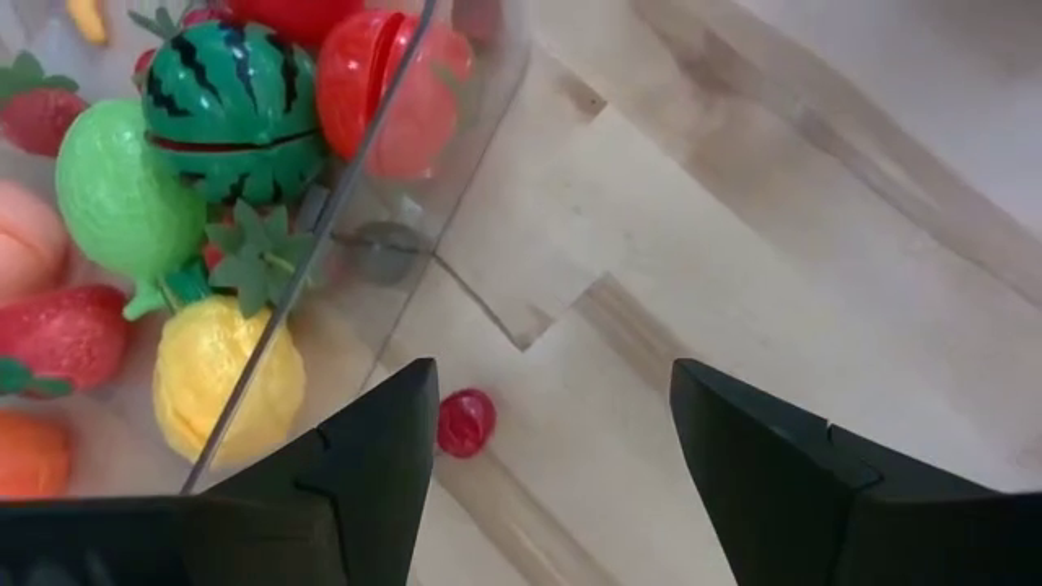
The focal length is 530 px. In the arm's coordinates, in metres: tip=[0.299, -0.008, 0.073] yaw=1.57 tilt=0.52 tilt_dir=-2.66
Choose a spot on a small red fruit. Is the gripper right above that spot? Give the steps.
Small red fruit: pixel (468, 422)
Going straight down, the gripper lands at: (608, 367)
Error right in the picture: about -0.046 m
Error up in the picture: about -0.018 m
Picture right, in the arm's axes = (cos(yaw), sin(yaw)) = (cos(1.57), sin(1.57)) = (0.001, 1.000)
Picture up, in the arm's axes = (-sin(yaw), cos(yaw)) = (-1.000, 0.001)
Move = error right * picture right + error up * picture up = -0.046 * (0.001, 1.000) + (-0.018) * (-1.000, 0.001) = (0.018, -0.046) m
Goal = tip + move = (0.299, -0.008) + (0.018, -0.046) = (0.317, -0.054) m
Length of the move = sqrt(0.018^2 + (-0.046)^2) = 0.049 m
Lined up (within 0.02 m)? 0.049 >= 0.02, so no
